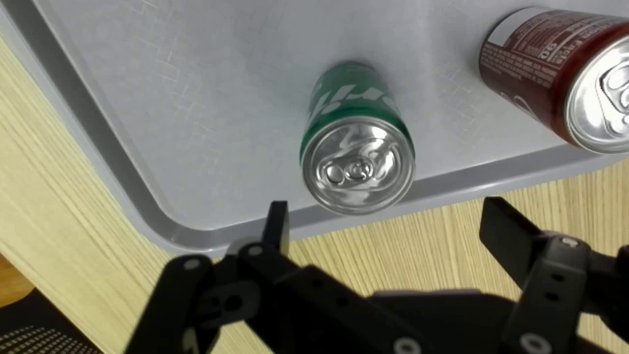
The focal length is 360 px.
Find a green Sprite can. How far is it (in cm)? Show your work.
Pixel: (357, 153)
Endpoints: (300, 163), (400, 118)
Apparent size = √((400 − 300)² + (163 − 118)²) = 110 px
True size ≈ 5.1 cm
Distance = focal length × true size ÷ apparent size = 360 × 5.1 ÷ 110 = 16.7 cm
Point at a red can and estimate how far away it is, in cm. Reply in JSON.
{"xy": [553, 62], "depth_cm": 16.3}
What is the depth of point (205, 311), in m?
0.095
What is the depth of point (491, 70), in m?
0.222
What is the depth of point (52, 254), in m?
0.341
